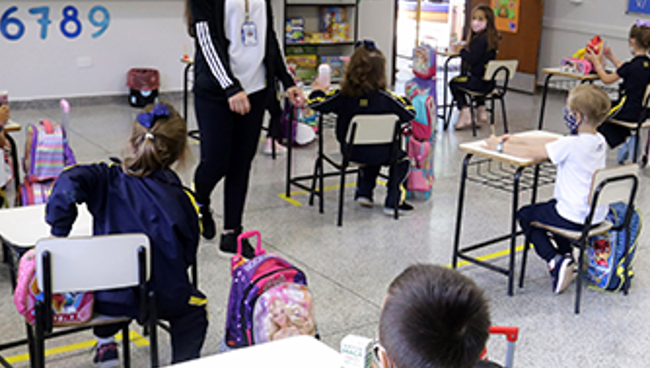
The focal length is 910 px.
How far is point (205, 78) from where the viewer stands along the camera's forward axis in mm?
4522

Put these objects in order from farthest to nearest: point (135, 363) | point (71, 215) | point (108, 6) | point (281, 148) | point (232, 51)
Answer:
point (108, 6) → point (281, 148) → point (232, 51) → point (135, 363) → point (71, 215)

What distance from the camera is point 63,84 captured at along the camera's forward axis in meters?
8.86

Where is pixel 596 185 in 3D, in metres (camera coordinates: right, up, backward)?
(1.27, 0.00, -4.13)

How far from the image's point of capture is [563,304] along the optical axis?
441 cm

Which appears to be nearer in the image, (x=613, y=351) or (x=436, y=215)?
(x=613, y=351)

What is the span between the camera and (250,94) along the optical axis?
15.1 feet

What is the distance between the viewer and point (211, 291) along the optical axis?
4.47m

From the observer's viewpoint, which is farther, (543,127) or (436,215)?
(543,127)

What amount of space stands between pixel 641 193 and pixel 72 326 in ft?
15.3

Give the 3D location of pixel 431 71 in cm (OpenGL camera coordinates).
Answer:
(78, 81, -660)

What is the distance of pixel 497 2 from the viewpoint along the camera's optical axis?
11179 mm

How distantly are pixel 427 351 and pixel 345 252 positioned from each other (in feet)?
11.7

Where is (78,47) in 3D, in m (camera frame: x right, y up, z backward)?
(-2.20, 1.22, -8.88)

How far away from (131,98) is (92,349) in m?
5.39

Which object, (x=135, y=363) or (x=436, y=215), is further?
(x=436, y=215)

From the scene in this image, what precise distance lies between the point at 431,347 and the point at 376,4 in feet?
30.4

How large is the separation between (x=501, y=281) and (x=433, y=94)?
2.31m

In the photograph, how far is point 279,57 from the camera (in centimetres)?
478

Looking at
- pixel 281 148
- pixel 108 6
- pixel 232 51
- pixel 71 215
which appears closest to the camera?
pixel 71 215

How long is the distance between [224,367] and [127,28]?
7.47 meters

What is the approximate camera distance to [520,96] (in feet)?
34.9

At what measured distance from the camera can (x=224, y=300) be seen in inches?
171
